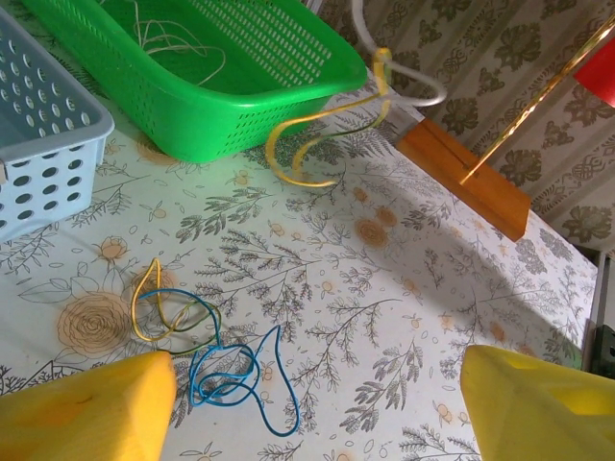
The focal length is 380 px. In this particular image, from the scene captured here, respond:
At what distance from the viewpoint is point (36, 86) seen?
243 mm

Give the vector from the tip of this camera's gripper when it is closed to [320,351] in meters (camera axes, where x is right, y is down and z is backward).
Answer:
(0.005, 0.056, -0.184)

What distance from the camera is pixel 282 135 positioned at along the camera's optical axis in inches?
16.62

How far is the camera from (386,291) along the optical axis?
0.35m

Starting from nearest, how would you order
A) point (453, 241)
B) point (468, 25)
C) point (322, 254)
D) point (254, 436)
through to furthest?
1. point (254, 436)
2. point (322, 254)
3. point (453, 241)
4. point (468, 25)

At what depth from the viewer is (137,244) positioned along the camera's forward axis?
269mm

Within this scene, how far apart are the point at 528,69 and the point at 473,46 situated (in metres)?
0.10

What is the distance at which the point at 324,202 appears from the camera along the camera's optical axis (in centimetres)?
39.0

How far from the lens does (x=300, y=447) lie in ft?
0.76

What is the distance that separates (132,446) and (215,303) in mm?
195

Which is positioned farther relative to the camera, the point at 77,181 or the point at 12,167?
the point at 77,181

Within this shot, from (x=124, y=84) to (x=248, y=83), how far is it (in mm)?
187

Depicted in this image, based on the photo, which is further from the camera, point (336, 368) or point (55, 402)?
point (336, 368)

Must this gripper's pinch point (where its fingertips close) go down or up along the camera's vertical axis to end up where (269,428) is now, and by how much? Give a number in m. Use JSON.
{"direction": "down", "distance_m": 0.088}

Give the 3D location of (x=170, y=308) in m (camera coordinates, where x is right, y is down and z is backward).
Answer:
(-0.094, 0.052, -0.250)

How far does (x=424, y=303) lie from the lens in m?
0.36

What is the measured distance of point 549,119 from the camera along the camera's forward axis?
603mm

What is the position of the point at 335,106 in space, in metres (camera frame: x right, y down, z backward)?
(0.036, -0.180, -0.537)

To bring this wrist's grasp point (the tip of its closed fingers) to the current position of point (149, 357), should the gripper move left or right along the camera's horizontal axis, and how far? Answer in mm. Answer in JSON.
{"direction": "left", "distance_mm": 39}

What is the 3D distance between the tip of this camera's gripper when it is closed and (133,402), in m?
0.04

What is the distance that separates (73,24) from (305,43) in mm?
239

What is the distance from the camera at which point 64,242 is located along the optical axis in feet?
0.81

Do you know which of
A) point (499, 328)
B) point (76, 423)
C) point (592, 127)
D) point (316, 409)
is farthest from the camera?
point (592, 127)

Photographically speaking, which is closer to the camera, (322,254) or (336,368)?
(336,368)

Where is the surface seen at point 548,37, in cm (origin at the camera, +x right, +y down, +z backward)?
(36.3, -29.6, -56.6)

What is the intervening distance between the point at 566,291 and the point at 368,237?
306 mm

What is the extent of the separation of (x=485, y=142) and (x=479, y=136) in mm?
16
